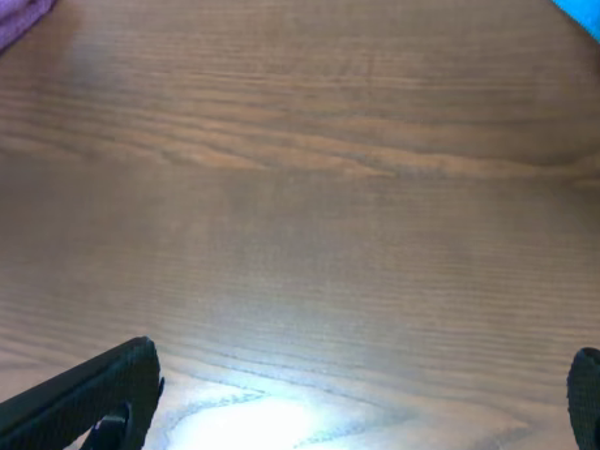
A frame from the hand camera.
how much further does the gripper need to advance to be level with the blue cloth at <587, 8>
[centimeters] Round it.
32 cm

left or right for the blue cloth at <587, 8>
Right

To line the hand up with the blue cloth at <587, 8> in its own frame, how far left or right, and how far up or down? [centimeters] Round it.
18 cm to the right, 9 cm up

